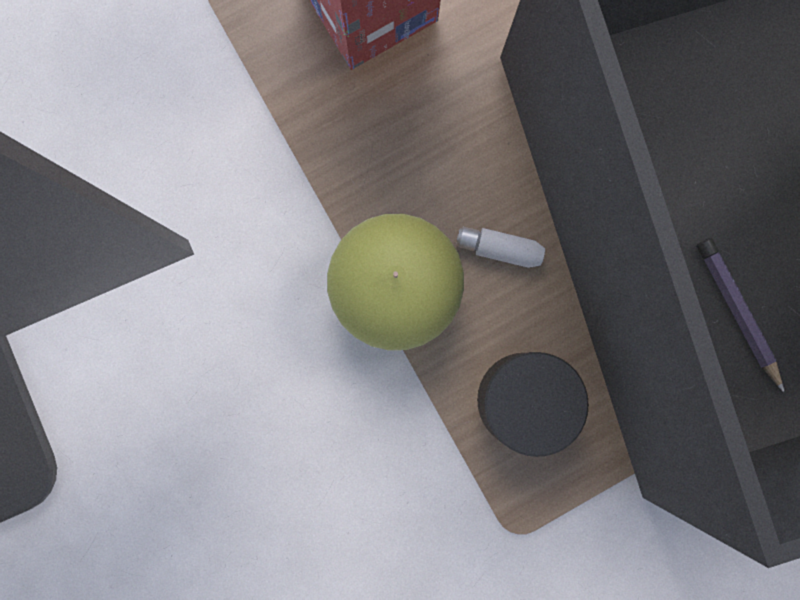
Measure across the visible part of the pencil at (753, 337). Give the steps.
True size ≈ 10.6 cm
Edge pixels: (704, 241), (782, 391)
Size in pixels = √((782 - 704)² + (391 - 241)²) = 169 px
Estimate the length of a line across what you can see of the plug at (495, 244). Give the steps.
True size ≈ 5.5 cm
Edge pixels: (458, 236), (543, 256)
Size in pixels = √((543 - 458)² + (256 - 236)²) = 87 px
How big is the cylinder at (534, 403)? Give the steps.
True size ≈ 6.4 cm
Edge pixels: (494, 363), (573, 441)
Size in pixels = √((573 - 494)² + (441 - 363)²) = 111 px
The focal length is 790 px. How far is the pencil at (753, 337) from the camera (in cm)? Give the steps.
Depth = focal length × true size / size in pixels = 790 × 10.6 / 169 = 49.6 cm
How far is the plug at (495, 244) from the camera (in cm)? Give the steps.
Depth = focal length × true size / size in pixels = 790 × 5.5 / 87 = 49.9 cm
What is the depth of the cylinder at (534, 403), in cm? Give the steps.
Depth = focal length × true size / size in pixels = 790 × 6.4 / 111 = 45.5 cm
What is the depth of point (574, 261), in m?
0.494
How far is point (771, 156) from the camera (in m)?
0.518
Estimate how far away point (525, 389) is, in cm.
46.3
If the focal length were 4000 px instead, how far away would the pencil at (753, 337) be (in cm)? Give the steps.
Depth = focal length × true size / size in pixels = 4000 × 10.6 / 169 = 250.9 cm
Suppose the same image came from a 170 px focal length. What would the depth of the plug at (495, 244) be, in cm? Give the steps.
Depth = focal length × true size / size in pixels = 170 × 5.5 / 87 = 10.7 cm
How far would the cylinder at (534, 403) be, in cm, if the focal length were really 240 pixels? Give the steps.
Depth = focal length × true size / size in pixels = 240 × 6.4 / 111 = 13.8 cm
